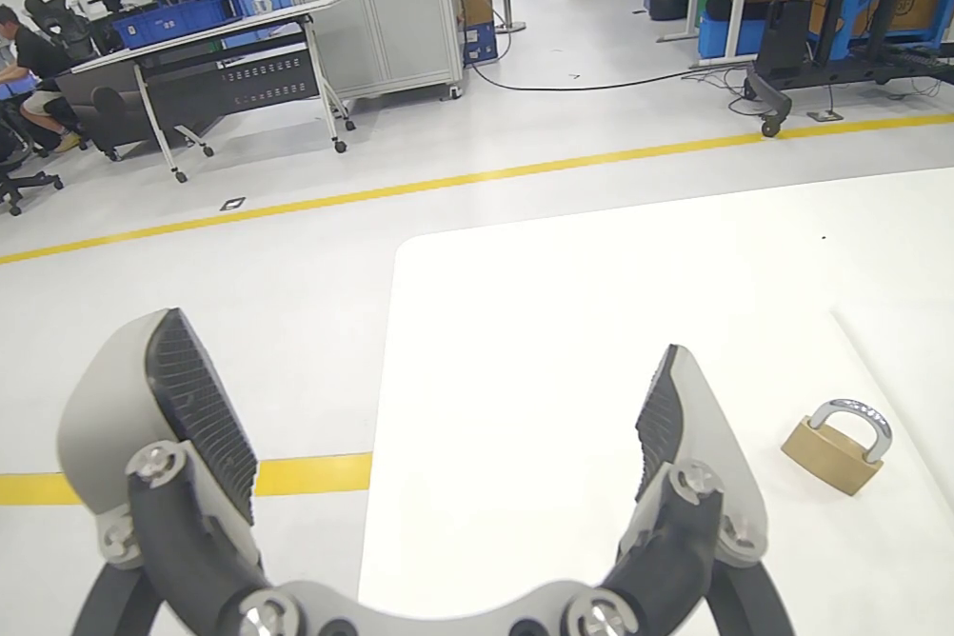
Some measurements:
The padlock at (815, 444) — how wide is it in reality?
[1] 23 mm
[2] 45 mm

2

